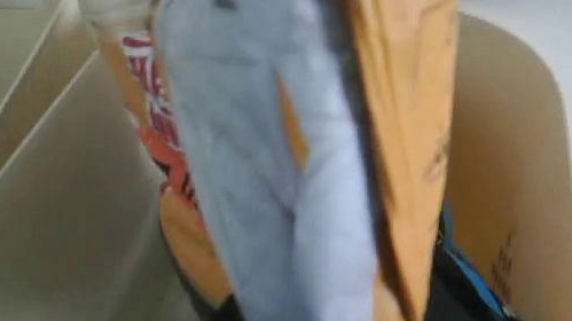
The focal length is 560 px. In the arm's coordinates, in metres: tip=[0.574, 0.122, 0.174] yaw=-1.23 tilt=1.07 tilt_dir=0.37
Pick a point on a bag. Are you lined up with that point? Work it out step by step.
Bag: at (310, 119)
Where the gripper would land if it went straight down: (337, 290)
Error right in the image ≈ -0.002 m
Error up in the image ≈ -0.011 m (measured in the arm's xy plane; from this camera angle, the point appears above the landing spot)
Image right, in the arm's axes = (cos(yaw), sin(yaw)) = (cos(-1.23), sin(-1.23)) = (0.334, -0.942)
Image up, in the arm's axes = (-sin(yaw), cos(yaw)) = (0.942, 0.334)
Move = error right × image right + error up × image up = -0.002 × (0.334, -0.942) + (-0.011) × (0.942, 0.334) = (-0.011, -0.002) m
Target = tip + move = (0.574, 0.122) + (-0.011, -0.002) = (0.563, 0.120) m
Distance to move = √((-0.011)² + (-0.002)²) = 0.011 m
Lined up (within 0.02 m)? 0.011 < 0.02, so yes
